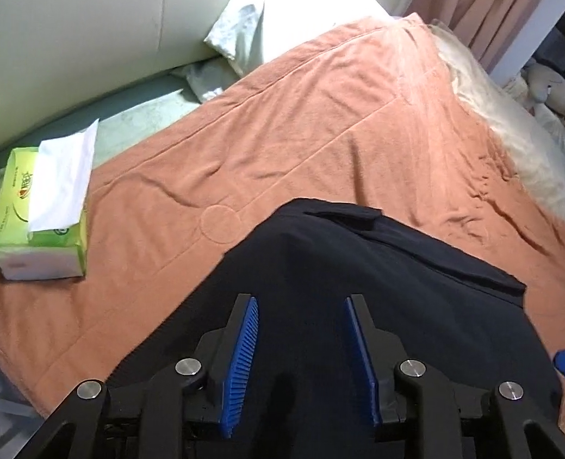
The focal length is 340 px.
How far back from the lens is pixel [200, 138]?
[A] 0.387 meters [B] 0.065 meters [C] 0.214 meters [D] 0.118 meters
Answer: [A] 0.387 meters
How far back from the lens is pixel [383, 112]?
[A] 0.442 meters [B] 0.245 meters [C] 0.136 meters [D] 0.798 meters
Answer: [A] 0.442 meters
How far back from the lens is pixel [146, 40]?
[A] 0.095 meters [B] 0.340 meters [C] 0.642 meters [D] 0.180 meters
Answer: [B] 0.340 meters
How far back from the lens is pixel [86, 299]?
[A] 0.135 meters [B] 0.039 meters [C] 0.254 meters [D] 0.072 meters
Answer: [C] 0.254 meters
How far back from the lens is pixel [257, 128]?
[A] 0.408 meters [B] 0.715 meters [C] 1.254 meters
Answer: [A] 0.408 meters
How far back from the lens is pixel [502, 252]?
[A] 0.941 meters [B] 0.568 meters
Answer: [B] 0.568 meters
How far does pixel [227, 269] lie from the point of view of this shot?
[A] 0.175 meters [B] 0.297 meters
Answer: [A] 0.175 meters
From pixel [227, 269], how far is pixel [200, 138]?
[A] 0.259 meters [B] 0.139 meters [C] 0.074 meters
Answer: [A] 0.259 meters
